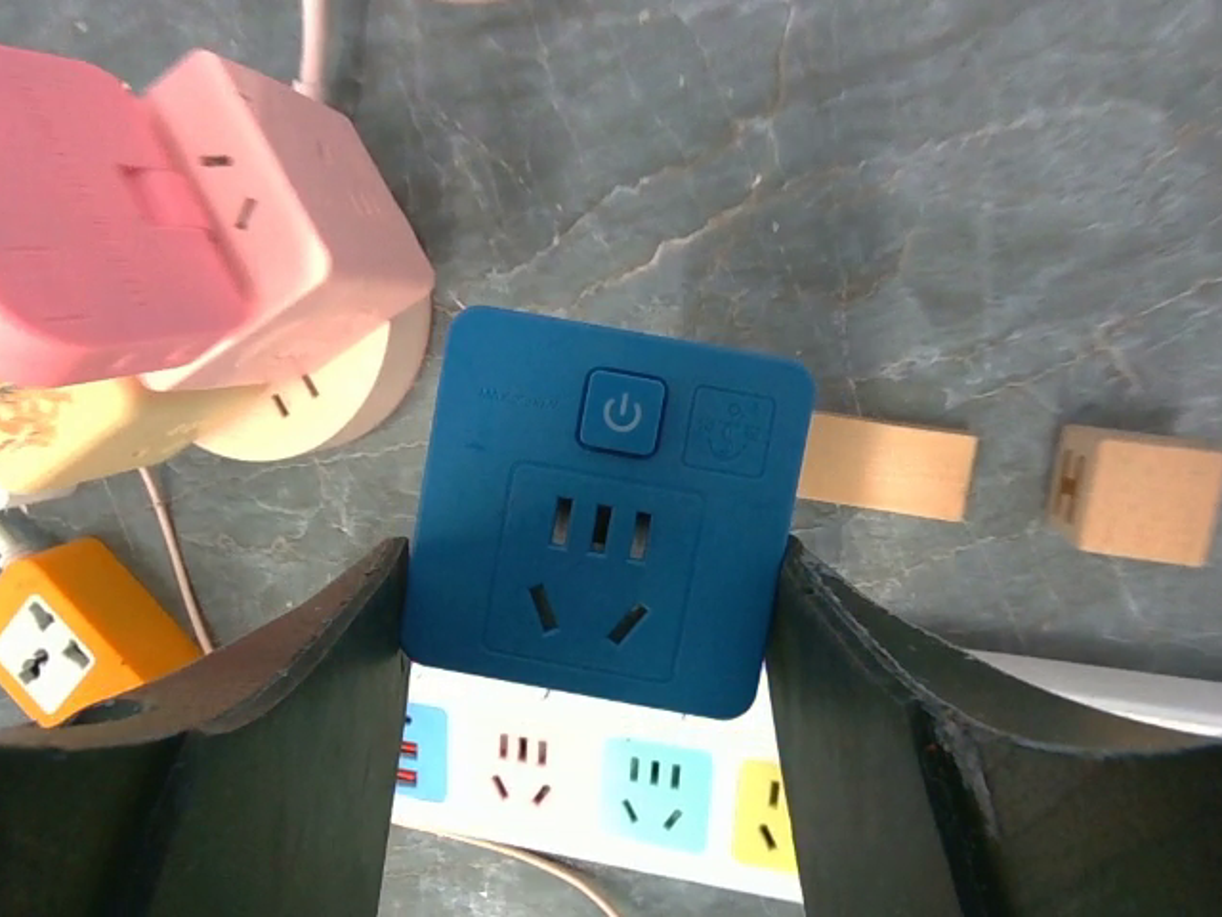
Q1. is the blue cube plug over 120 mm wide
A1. Nope

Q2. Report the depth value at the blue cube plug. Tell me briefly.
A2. Close to 125 mm.

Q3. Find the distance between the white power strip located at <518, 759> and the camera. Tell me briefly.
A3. It's roughly 257 mm from the lens.

